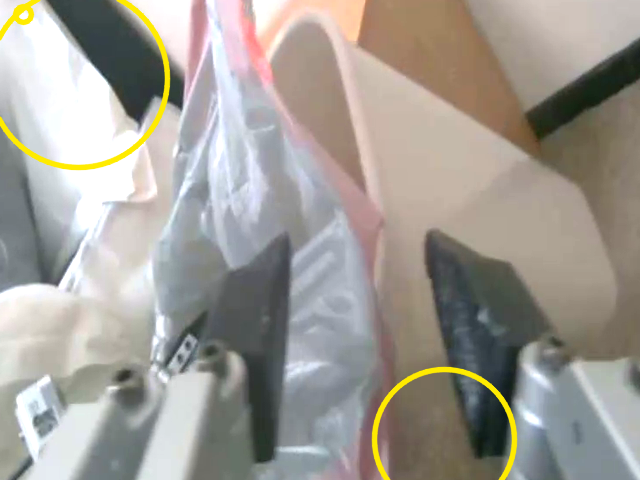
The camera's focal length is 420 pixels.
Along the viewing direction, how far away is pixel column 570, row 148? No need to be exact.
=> Seen from the camera, pixel column 570, row 148 lies at a depth of 70 cm.
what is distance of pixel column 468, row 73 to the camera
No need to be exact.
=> The distance between the lens and pixel column 468, row 73 is 58 cm.
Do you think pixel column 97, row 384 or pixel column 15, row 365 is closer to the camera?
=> For pixel column 97, row 384 versus pixel column 15, row 365, closer to the camera is pixel column 15, row 365.
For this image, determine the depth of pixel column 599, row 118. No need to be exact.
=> The camera depth at pixel column 599, row 118 is 69 cm.
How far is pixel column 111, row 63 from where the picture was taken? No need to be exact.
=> Looking through the camera, pixel column 111, row 63 is about 77 cm away.
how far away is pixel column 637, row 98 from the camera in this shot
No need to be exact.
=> The camera sees pixel column 637, row 98 at a depth of 65 cm.
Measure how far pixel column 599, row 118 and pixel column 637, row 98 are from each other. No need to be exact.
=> The 3D distance between pixel column 599, row 118 and pixel column 637, row 98 comes to 5 cm.
